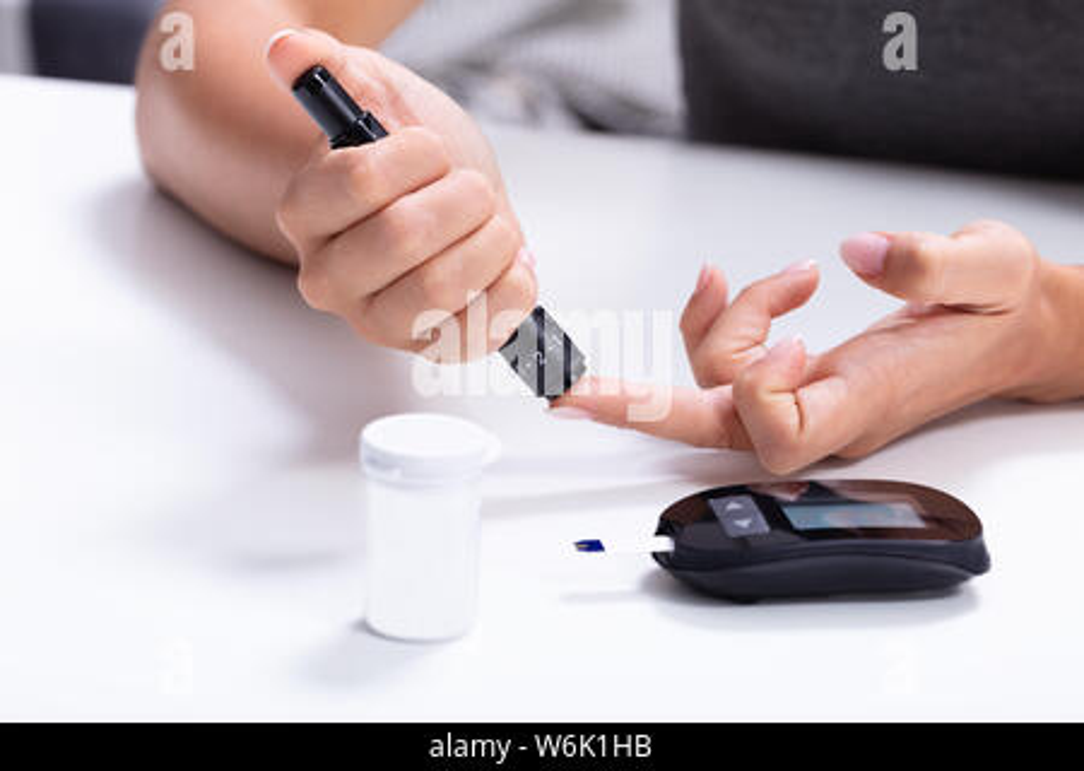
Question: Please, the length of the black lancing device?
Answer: 114 millimetres.

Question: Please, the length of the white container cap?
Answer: 32 millimetres.

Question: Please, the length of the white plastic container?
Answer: 54 millimetres.

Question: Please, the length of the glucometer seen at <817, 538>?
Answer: 100 millimetres.

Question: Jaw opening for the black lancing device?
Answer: 16 millimetres.

